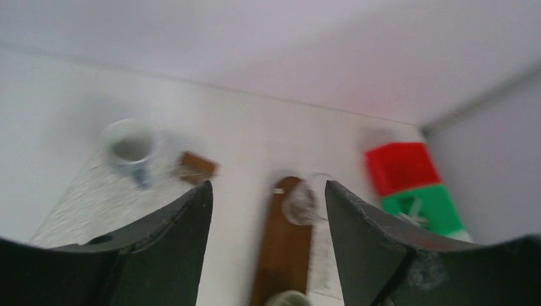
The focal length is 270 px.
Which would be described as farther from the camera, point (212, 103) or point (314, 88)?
point (314, 88)

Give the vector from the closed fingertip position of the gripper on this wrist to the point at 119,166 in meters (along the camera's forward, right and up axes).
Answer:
(0.223, -0.207, 0.000)

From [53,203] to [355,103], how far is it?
2.182 ft

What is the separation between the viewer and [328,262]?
54.2 cm

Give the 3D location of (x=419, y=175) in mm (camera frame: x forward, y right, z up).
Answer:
(744, 402, -59)

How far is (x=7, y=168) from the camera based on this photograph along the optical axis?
1.231 ft

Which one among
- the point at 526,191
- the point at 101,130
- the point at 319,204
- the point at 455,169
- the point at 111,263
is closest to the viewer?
the point at 111,263

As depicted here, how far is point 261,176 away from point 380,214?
18.34 inches

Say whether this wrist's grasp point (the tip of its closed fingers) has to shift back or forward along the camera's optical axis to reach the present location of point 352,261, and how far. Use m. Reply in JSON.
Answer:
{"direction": "back", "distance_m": 0.049}

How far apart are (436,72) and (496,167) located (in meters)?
0.349

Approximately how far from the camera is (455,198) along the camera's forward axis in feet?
2.763

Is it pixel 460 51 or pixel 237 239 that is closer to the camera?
pixel 237 239

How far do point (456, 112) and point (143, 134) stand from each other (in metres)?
0.882

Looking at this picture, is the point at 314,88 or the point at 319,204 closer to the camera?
the point at 319,204

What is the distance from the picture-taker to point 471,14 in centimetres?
49.9

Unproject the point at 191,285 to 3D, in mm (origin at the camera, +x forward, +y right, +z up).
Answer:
(109, -32, -52)

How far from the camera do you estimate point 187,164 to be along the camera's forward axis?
0.420 metres

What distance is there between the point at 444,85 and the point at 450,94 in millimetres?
66

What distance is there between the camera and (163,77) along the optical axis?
55.0 cm

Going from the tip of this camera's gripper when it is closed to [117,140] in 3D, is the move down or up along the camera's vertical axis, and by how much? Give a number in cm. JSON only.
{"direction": "up", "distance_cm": 3.6}

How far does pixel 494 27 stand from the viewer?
0.535 meters

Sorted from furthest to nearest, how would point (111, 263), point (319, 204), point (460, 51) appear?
point (460, 51), point (319, 204), point (111, 263)

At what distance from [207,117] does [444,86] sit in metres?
0.607

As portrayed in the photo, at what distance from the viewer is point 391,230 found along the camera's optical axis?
8.0 cm

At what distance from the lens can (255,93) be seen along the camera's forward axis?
63.8 centimetres

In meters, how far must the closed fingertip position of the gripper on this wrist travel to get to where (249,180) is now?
0.396

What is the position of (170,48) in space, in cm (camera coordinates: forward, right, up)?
(48.7, -18.1, 18.9)
